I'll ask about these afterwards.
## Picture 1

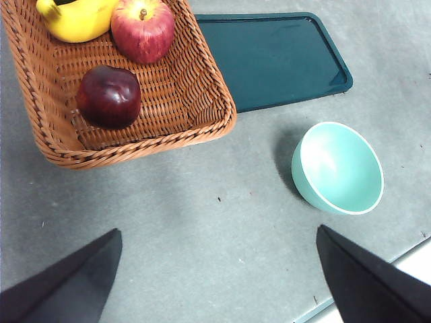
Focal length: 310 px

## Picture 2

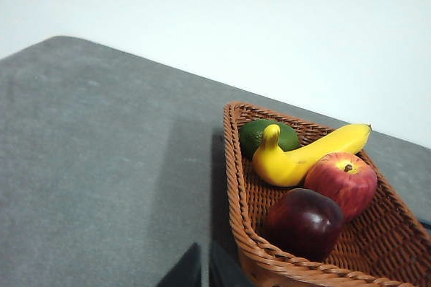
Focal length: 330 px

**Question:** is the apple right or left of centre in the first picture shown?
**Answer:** Left

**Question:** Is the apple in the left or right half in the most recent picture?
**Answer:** Right

